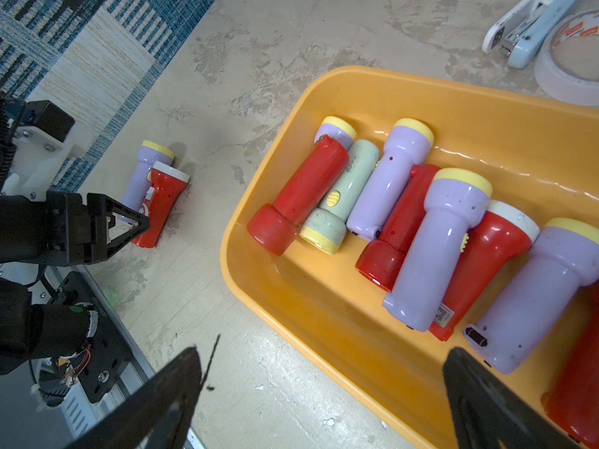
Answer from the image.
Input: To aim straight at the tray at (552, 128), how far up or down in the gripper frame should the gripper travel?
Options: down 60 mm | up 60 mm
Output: up 60 mm
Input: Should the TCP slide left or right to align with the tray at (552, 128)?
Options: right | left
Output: right
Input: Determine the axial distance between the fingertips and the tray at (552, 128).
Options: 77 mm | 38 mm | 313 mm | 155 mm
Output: 155 mm
